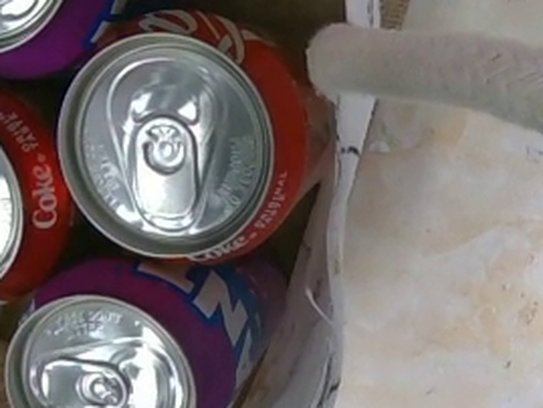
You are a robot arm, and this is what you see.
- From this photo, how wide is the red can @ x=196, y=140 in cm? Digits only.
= 6.0
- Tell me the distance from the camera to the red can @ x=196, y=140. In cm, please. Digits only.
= 19.1
